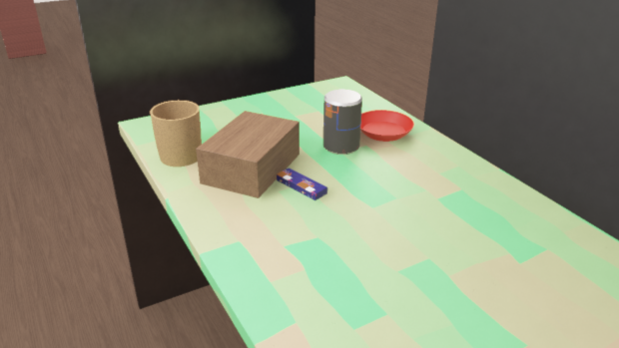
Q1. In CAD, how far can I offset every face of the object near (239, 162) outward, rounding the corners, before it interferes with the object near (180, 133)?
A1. 44 millimeters

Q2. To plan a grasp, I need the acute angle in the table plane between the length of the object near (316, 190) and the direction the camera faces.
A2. 47 degrees

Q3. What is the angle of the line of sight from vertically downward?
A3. 59 degrees

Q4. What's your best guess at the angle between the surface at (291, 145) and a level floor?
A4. 90 degrees

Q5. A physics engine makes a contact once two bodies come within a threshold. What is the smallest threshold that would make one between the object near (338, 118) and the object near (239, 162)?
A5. 53 millimeters

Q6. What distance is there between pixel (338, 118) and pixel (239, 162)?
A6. 223 millimeters

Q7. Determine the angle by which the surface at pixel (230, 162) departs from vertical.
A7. 1 degree

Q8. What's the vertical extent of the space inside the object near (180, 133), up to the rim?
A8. 97 millimeters

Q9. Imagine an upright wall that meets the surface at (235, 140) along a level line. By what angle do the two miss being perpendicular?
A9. 0 degrees

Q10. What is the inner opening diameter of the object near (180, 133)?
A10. 81 millimeters

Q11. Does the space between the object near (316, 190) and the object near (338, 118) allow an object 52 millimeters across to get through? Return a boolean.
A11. True

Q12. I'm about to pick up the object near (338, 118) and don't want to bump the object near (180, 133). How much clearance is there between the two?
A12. 234 millimeters

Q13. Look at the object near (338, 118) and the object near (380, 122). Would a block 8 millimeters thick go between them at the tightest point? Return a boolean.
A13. True

